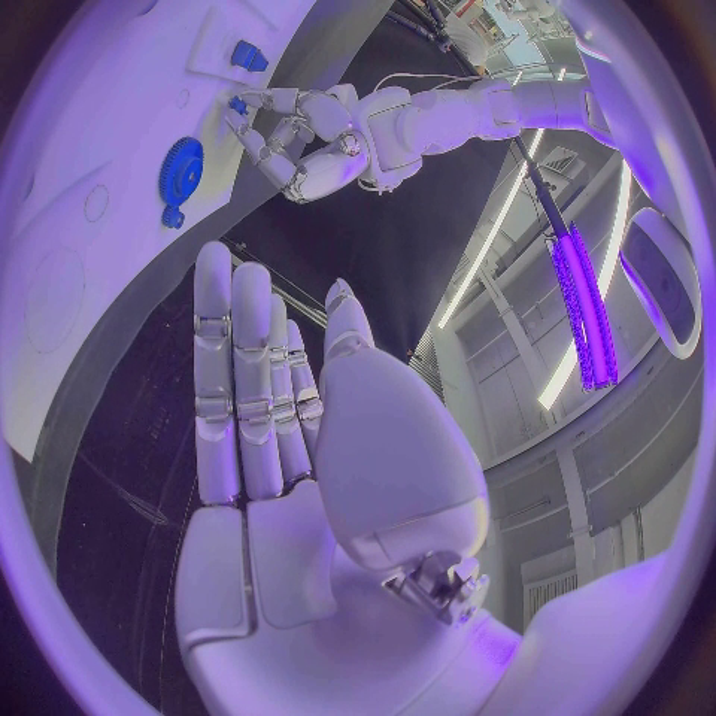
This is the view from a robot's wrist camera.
Where along the depth axis is point (308, 309), counting from the camera? A rough figure will do. -> It's roughly 881 millimetres from the lens.
Along the viewing direction, how far away is point (440, 269)? A rough figure will do. -> Around 990 millimetres.
I'm trying to figure out how much farther back point (479, 319) is than point (491, 373). Any idea? A rough figure will do. -> 499 millimetres more distance.
how far between point (491, 373) and point (440, 269)
A rough figure will do. -> approx 2113 millimetres
What's the depth of point (506, 349) in this frame? A rough figure will do. -> Looks like 2314 millimetres.
depth from camera for point (336, 255)
A rough figure will do. -> 893 millimetres.
